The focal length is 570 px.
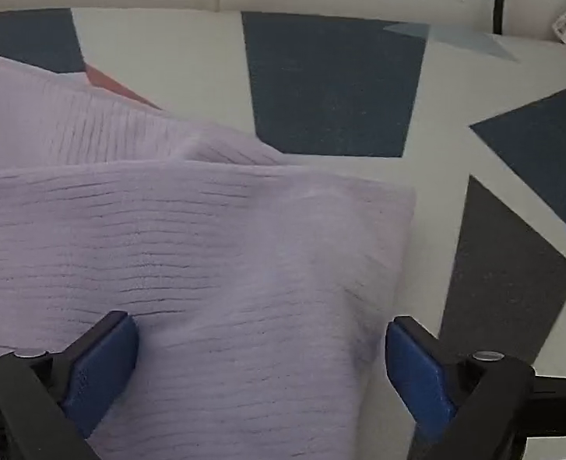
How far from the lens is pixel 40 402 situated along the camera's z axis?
78mm

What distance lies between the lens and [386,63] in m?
0.29

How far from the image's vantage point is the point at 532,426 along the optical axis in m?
0.09

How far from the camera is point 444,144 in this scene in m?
0.25

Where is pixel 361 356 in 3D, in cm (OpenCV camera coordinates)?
(2.1, 3.3, 15.1)

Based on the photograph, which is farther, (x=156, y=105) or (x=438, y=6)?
(x=438, y=6)

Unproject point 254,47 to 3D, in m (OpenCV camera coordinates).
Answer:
(-0.014, -0.093, 0.289)

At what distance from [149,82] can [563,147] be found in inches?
8.02

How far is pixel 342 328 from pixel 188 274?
0.04 meters

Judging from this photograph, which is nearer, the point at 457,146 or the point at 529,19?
the point at 457,146

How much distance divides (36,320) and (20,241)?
2.9 cm

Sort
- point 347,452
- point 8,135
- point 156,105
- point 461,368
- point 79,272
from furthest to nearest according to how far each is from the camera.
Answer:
point 156,105
point 8,135
point 79,272
point 347,452
point 461,368

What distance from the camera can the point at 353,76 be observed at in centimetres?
28.0

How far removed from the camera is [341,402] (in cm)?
13.5

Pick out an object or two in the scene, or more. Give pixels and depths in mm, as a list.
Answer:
- worktop (560, 130): 274 mm

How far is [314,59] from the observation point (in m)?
0.29

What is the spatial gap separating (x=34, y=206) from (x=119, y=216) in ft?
0.10

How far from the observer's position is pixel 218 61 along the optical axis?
277 millimetres
